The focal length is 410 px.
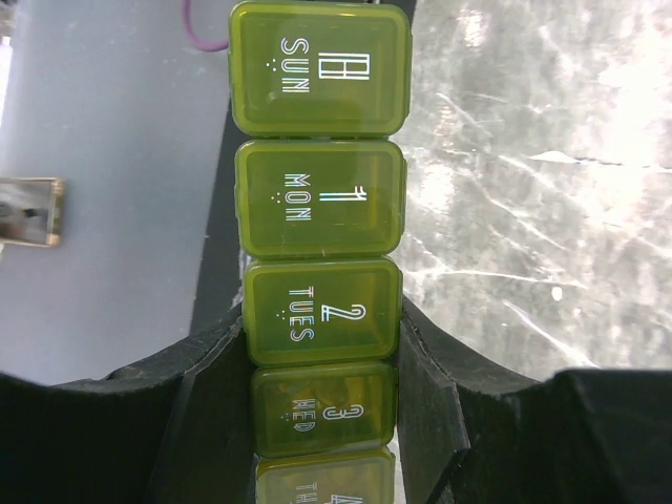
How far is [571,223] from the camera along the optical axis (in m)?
0.258

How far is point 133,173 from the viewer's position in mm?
419

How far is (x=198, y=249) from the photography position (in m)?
0.377

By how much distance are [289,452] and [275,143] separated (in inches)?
3.15

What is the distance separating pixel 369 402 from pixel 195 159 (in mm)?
334

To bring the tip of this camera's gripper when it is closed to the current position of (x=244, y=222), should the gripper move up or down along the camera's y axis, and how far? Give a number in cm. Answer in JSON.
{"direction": "up", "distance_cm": 2.5}

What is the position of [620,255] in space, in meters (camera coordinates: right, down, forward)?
(0.167, 0.004, 0.247)

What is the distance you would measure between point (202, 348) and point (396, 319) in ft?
0.160

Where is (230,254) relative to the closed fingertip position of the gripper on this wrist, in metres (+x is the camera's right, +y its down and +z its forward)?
(-0.094, -0.014, 0.212)

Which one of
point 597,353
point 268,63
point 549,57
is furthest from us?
point 549,57

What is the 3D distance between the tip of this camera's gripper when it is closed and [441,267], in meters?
0.159

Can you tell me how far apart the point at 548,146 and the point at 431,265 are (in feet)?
0.357

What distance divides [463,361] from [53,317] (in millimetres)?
519

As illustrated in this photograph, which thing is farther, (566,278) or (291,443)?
(566,278)

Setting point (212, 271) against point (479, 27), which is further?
point (212, 271)

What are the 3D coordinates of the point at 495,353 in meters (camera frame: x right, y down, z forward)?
(0.100, 0.069, 0.273)

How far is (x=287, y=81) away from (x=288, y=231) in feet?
0.111

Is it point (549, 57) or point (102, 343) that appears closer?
point (549, 57)

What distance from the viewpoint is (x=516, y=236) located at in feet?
0.891

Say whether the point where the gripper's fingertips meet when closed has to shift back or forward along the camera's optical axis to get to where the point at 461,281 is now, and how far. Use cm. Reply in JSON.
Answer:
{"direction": "forward", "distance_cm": 13.5}

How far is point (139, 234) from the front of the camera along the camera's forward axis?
0.411 metres

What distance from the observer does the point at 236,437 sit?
0.334ft

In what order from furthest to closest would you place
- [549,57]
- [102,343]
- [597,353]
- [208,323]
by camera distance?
[102,343] → [208,323] → [549,57] → [597,353]

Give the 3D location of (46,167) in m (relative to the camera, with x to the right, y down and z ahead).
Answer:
(-0.350, -0.097, 0.482)

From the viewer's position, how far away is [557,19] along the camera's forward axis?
0.880 ft

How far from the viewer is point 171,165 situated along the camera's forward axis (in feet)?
1.303

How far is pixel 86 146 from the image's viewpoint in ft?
1.486
